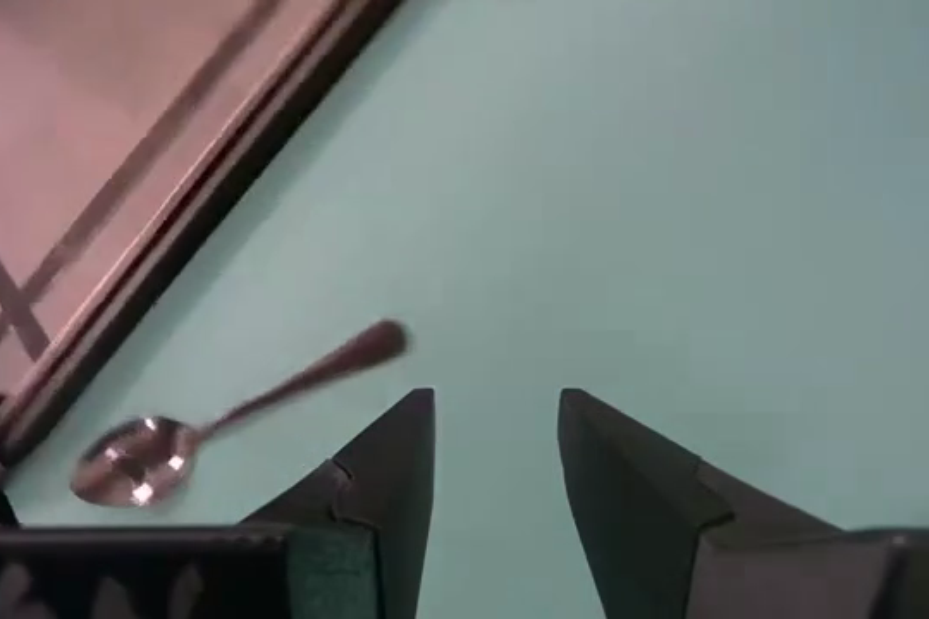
- What planar move lines the claw up with the dark spoon at x=227, y=422, no forward motion? (Unit: inches) Number only. Count left and down as positive.
= 4.5, 3.2
- Approach-axis distance from fingertips to the dark spoon at x=227, y=422, please. (Unit: inches) Number only.
= 5.1
